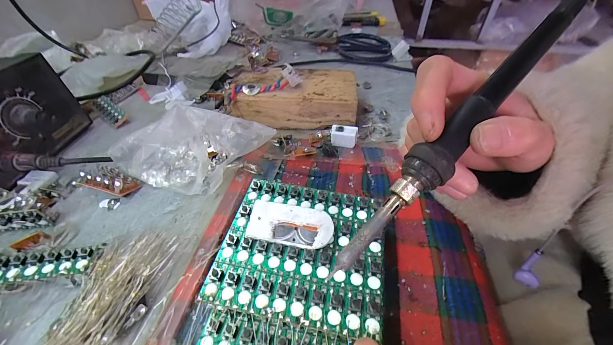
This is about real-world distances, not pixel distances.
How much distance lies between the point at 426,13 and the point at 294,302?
175.2 cm

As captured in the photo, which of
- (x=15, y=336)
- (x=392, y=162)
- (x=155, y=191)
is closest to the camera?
(x=15, y=336)

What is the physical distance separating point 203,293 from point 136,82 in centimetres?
35.4

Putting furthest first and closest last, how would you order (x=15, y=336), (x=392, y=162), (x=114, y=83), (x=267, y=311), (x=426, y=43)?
1. (x=426, y=43)
2. (x=114, y=83)
3. (x=392, y=162)
4. (x=15, y=336)
5. (x=267, y=311)

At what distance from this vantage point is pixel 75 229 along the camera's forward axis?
21.0 cm

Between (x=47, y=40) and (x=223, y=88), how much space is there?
29.3cm

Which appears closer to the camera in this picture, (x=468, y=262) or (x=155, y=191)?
(x=468, y=262)

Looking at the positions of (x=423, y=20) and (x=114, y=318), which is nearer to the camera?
(x=114, y=318)

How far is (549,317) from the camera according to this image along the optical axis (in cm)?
22.7

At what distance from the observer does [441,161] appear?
12.6cm

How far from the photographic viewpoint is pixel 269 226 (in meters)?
0.162

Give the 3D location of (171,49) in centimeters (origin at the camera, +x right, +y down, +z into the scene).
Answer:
(-23.8, -21.6, 47.7)

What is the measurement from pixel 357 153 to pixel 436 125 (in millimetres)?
147

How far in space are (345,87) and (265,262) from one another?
223 millimetres

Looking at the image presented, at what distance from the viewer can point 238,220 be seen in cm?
17.5

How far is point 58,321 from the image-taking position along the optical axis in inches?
6.02

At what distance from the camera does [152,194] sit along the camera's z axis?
0.780 feet

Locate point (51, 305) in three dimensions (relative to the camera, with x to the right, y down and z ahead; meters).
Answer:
(-0.161, 0.084, 0.170)

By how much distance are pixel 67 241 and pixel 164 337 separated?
11.9 centimetres

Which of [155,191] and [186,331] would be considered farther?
[155,191]

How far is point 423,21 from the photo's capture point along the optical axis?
150.0 centimetres

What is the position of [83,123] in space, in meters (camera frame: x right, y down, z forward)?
(-0.246, -0.054, 0.299)

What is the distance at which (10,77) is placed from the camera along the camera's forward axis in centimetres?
23.6
